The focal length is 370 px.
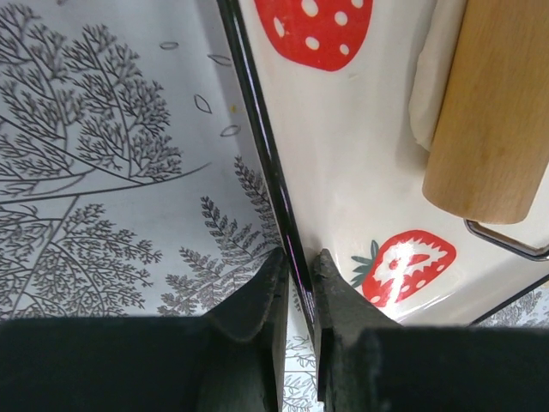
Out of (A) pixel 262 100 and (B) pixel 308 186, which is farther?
(B) pixel 308 186

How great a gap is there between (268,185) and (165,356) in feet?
0.340

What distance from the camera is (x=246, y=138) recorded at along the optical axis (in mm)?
124

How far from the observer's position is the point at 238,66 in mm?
112

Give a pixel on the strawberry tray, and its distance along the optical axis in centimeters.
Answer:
(351, 172), 14.4 centimeters

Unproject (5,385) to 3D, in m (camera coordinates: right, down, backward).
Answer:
(-0.022, 0.015, -0.032)

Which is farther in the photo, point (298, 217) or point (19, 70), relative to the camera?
point (298, 217)

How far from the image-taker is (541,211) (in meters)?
0.209

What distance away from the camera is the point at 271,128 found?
0.406 ft

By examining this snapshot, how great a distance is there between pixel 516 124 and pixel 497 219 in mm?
37

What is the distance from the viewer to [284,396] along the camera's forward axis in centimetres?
19.8

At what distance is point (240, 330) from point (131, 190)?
6.9 cm

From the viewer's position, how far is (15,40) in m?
0.093

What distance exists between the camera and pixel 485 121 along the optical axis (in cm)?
12.3

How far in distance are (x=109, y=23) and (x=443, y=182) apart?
0.401ft

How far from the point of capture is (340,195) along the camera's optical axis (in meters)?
0.147

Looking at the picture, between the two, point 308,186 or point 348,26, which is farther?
point 308,186

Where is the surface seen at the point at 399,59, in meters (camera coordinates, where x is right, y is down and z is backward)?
(0.045, -0.053, -0.129)
